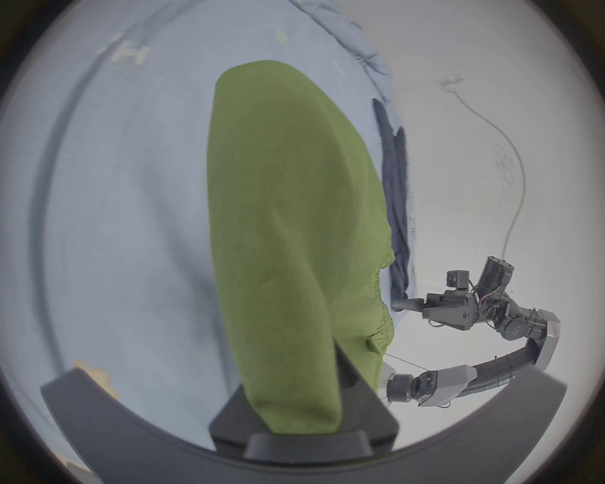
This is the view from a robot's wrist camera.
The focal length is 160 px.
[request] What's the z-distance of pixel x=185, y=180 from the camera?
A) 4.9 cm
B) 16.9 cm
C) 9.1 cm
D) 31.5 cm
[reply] C
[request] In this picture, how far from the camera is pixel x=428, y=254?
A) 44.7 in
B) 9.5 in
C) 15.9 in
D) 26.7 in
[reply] D
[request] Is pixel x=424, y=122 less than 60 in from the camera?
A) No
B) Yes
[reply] B
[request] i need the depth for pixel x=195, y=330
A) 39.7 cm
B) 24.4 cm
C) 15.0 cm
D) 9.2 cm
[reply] D
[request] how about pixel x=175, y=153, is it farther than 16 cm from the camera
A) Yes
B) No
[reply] B
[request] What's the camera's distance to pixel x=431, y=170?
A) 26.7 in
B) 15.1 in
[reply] A
